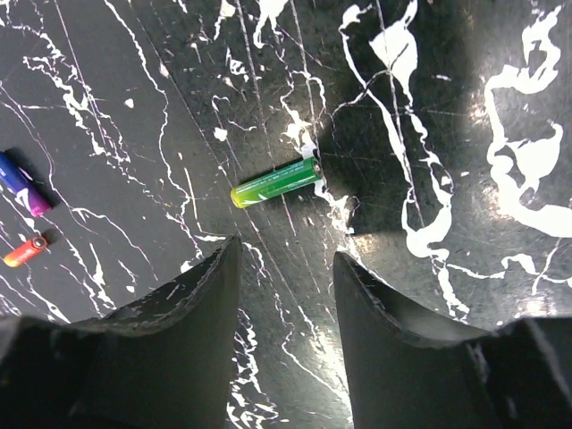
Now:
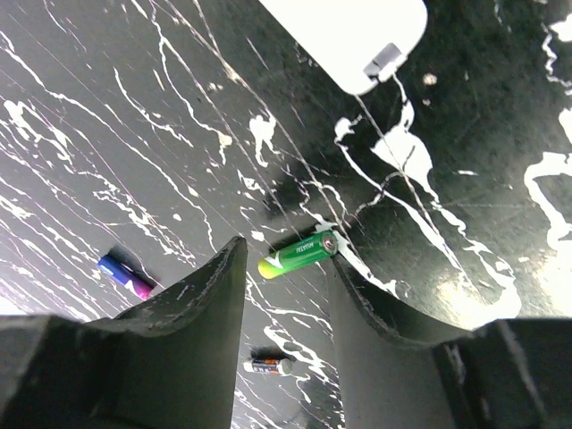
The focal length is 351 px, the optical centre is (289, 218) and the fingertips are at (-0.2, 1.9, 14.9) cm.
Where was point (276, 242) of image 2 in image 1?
[239, 143]
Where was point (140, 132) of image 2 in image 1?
out of view
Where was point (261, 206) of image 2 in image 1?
[237, 96]
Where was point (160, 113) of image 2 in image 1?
out of view
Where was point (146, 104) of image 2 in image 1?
out of view
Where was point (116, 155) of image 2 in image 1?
[82, 8]
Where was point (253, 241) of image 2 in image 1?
[212, 141]
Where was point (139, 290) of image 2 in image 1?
[34, 204]
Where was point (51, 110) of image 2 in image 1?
out of view
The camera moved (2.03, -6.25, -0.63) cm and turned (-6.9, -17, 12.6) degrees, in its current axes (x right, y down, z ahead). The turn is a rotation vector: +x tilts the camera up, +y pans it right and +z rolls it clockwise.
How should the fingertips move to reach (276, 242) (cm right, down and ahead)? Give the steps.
Match in image 1: (239, 143)
Lens distortion: small
Corrected for the turn = (239, 143) rotated by (6.9, 17, -12.6) degrees = (323, 100)
Shift in y = 100 - 242 = -142 px
Pixels from centre = 100 - 218 = -118 px
Depth = (focal length × move down - pixels from centre × move ahead) / shift = (351 × (-6.25) - (-118) × (-0.63)) / (-142) = (-2193.75 - 74.34) / (-142) = -2268.09 / (-142) = 16.0 cm
Right of the camera = (x - centre x) × depth / focal length = (276 - 289) × 16.0 / 351 = -0.6 cm
Down from the camera = (y - centre y) × depth / focal length = (242 - 218) × 16.0 / 351 = 1.1 cm
Offset = (right, down, depth) - fingertips = (-0.6, 1.1, 16.0) - (-0.2, 1.9, 14.9) = (-0.4, -0.8, 1.1) cm
Between the fingers? maybe
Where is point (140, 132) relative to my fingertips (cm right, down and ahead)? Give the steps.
Match in image 1: out of view, so can't triangulate
Depth by eye ≈ 15.1 cm
Right of the camera = (x - centre x) × depth / focal length = (140 - 289) × 15.1 / 351 = -6.4 cm
Down from the camera = (y - centre y) × depth / focal length = (132 - 218) × 15.1 / 351 = -3.7 cm
Offset = (right, down, depth) - fingertips = (-6.4, -3.7, 15.1) - (-0.2, 1.9, 14.9) = (-6.2, -5.6, 0.2) cm
Between the fingers? no
